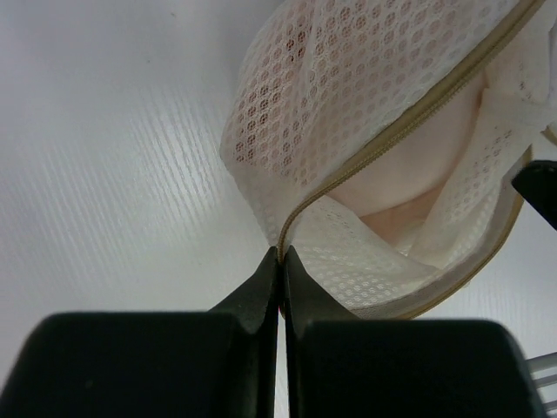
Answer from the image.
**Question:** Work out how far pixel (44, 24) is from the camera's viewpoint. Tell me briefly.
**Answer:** Maybe 167 mm.

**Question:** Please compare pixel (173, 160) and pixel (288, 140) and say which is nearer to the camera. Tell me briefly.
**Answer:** That would be pixel (288, 140).

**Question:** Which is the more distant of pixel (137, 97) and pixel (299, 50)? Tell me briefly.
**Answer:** That would be pixel (137, 97).

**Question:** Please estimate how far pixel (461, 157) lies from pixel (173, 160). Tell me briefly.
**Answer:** 155 mm

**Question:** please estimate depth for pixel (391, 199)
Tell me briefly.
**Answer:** Roughly 182 mm from the viewpoint.

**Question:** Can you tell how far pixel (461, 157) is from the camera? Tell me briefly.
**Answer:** About 172 mm from the camera.

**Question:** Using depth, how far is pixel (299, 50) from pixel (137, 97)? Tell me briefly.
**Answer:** About 99 mm, straight-line.

